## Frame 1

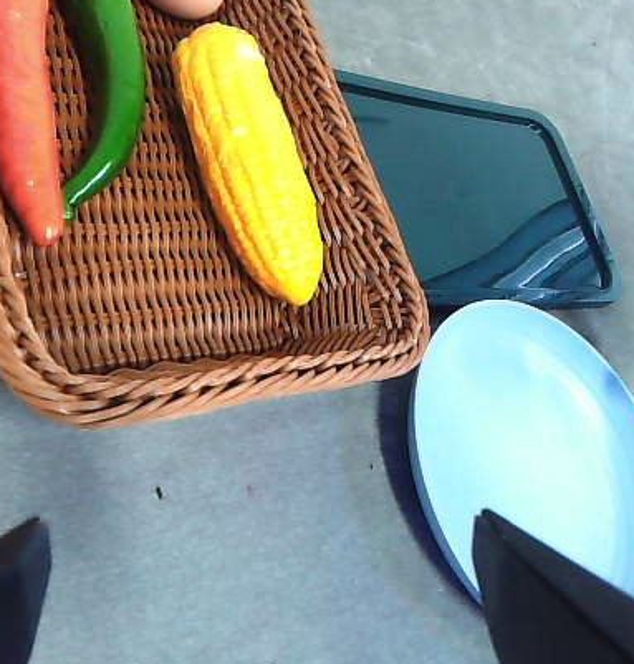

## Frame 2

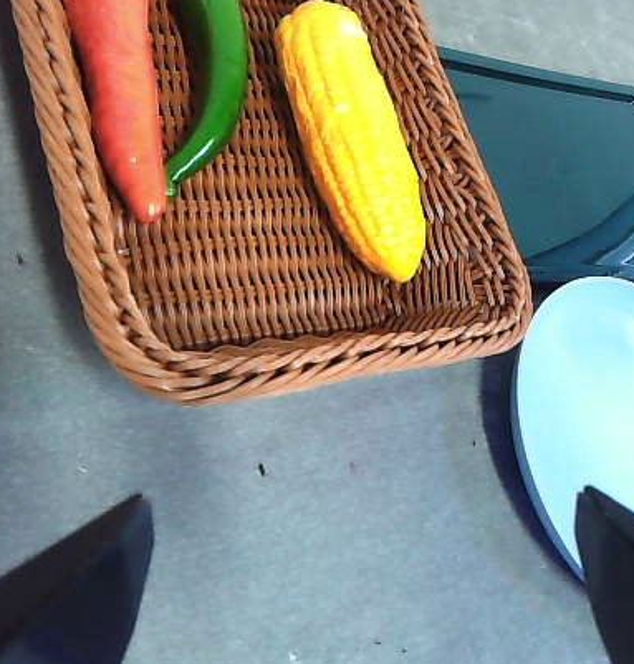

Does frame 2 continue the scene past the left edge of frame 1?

Yes.

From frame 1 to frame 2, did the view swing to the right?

No.

